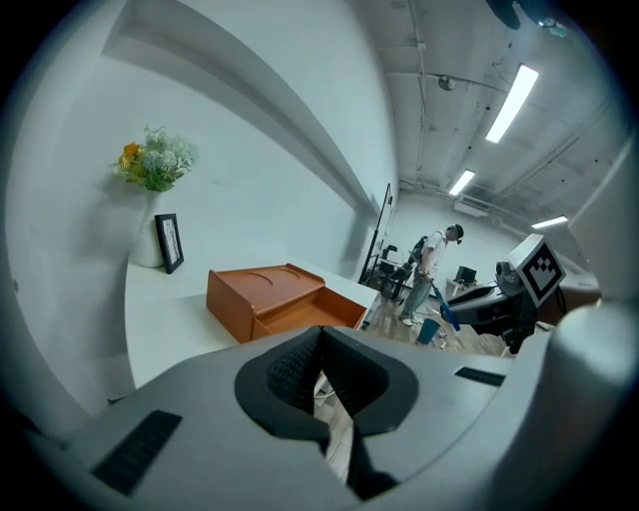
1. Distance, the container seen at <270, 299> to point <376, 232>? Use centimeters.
193.9
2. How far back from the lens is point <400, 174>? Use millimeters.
4524
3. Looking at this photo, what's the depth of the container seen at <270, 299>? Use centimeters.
28.1
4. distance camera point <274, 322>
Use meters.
0.310
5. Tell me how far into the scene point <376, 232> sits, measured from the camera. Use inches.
78.1
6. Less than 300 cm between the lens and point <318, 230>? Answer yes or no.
Yes
